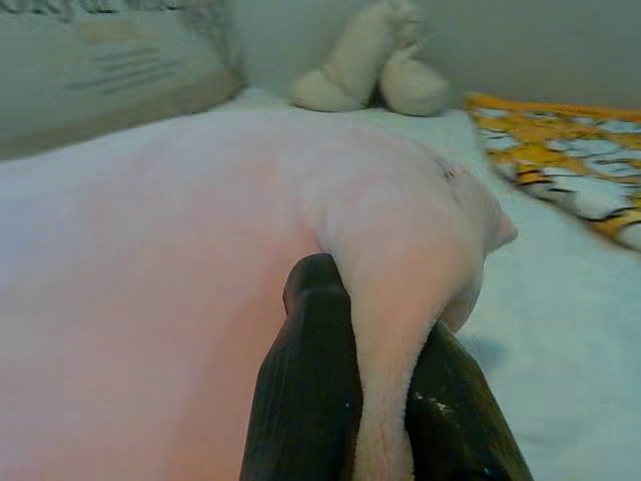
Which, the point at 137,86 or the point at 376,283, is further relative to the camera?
the point at 137,86

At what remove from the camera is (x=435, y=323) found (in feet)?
0.216

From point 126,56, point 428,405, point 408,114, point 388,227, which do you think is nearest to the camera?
point 428,405

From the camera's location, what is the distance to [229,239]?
4.97 inches

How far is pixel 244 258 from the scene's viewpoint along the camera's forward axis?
120 mm

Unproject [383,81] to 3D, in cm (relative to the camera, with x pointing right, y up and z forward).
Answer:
(16.2, 40.8, 107.2)

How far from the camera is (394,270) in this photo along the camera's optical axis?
6.9 cm

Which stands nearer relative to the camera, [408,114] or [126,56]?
[126,56]

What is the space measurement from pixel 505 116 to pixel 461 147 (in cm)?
28.3

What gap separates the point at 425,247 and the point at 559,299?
0.445 metres

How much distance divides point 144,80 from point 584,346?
0.915 meters

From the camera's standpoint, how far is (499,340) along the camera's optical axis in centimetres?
39.6

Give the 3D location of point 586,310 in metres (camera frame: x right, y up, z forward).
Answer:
(0.277, -0.077, 0.426)

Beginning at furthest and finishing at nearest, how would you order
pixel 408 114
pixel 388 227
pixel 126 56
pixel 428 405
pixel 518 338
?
pixel 408 114 → pixel 126 56 → pixel 518 338 → pixel 388 227 → pixel 428 405

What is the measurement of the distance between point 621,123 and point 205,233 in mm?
1237

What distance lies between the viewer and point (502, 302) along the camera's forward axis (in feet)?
1.453

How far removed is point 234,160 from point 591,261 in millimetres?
501

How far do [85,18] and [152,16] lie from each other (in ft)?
0.590

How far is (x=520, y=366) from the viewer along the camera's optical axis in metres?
0.368

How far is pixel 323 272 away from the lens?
0.079 meters

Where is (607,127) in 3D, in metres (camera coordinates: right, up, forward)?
(0.704, 0.269, 1.003)

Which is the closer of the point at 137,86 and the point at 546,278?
the point at 546,278

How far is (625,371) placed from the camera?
35.4cm
